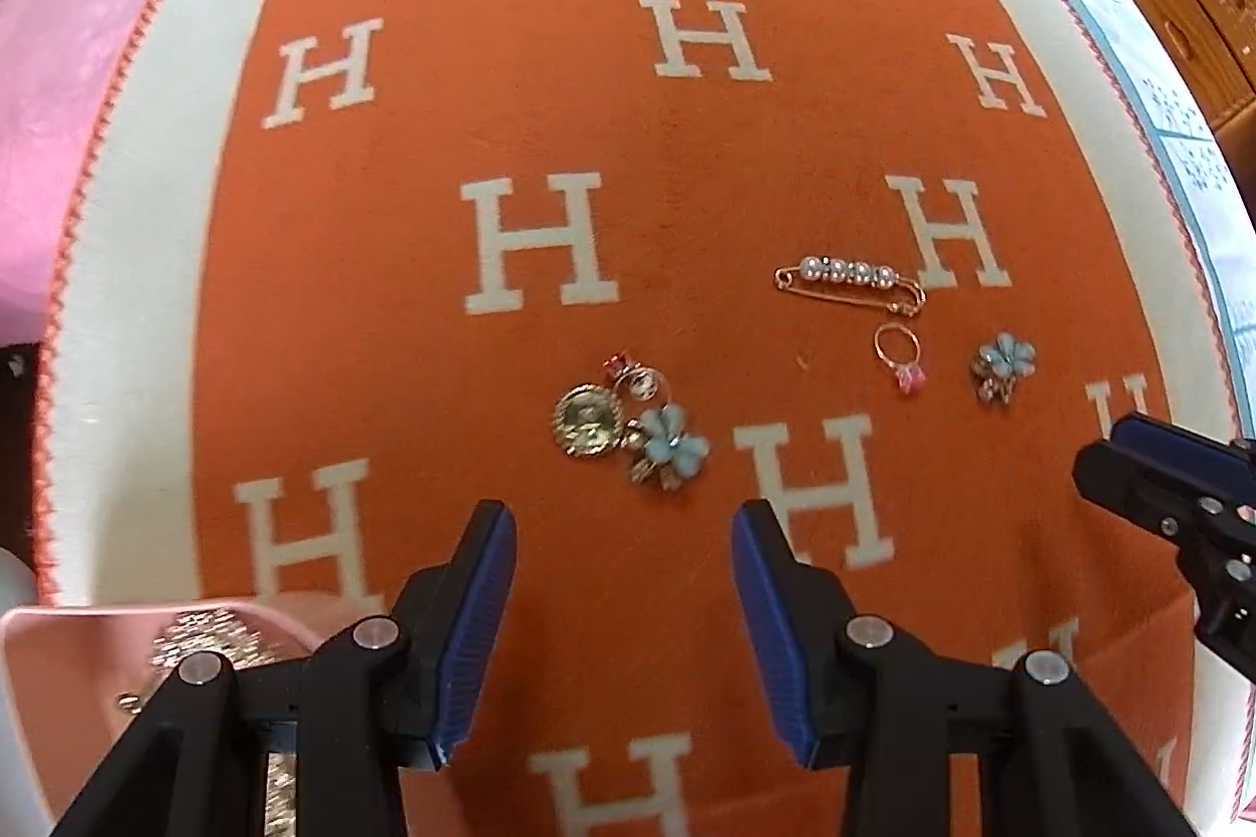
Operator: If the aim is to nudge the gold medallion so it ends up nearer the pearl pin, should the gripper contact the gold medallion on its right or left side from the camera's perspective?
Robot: Left
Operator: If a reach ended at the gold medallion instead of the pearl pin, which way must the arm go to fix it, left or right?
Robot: Right
